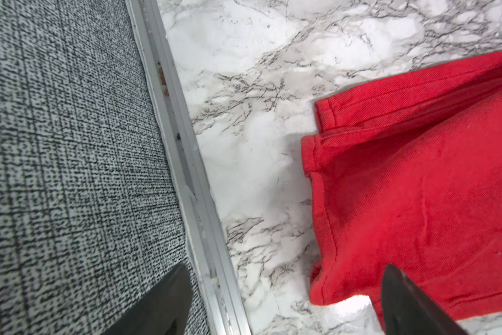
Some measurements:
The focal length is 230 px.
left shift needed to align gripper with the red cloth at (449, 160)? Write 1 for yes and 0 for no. 0
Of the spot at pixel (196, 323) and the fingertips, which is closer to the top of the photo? the fingertips
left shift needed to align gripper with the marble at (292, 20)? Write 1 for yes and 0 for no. 0
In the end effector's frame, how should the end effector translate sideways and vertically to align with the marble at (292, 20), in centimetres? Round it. right: 1; up: 9
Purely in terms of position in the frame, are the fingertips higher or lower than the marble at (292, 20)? lower
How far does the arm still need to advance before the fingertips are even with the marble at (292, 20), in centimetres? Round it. 22
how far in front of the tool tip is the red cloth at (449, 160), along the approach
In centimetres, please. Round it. 12
